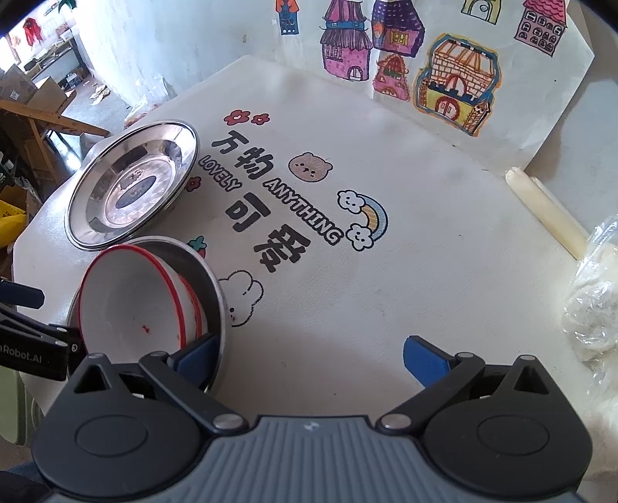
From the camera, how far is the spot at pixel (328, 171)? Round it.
approximately 25cm
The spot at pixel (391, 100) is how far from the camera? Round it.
approximately 28cm
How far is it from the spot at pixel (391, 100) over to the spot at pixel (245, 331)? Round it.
approximately 29cm
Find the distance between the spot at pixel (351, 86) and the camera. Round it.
approximately 30cm
